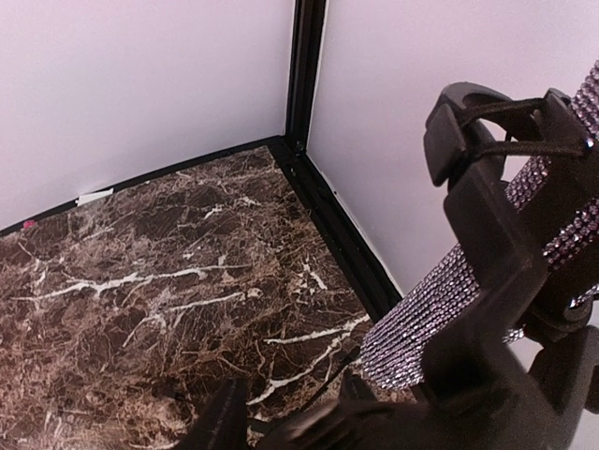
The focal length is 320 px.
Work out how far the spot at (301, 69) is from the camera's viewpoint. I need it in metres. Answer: 0.417 meters.
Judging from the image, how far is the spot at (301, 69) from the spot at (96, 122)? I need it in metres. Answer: 0.290 meters.
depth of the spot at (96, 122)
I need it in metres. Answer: 0.355 meters.
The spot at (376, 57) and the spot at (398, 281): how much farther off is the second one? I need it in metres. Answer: 0.099 meters.
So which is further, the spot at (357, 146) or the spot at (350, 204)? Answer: The spot at (350, 204).
